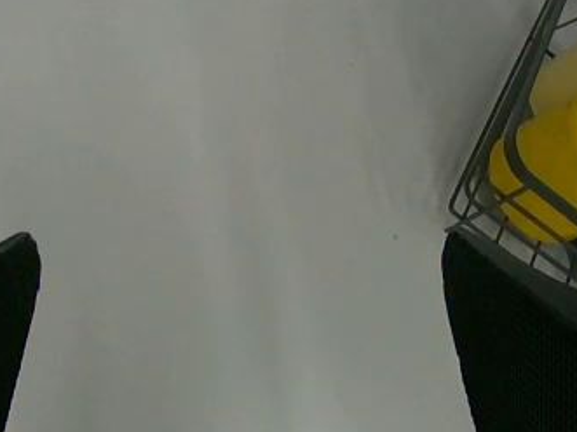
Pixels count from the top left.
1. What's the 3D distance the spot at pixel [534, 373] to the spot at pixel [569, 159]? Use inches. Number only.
14.3
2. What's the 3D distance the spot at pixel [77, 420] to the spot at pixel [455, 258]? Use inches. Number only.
11.5
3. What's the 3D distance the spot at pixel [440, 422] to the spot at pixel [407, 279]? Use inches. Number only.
3.6
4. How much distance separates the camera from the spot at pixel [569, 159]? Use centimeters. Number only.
43.7
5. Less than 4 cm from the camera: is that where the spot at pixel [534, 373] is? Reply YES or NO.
NO
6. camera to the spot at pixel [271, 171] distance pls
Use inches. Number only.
18.3
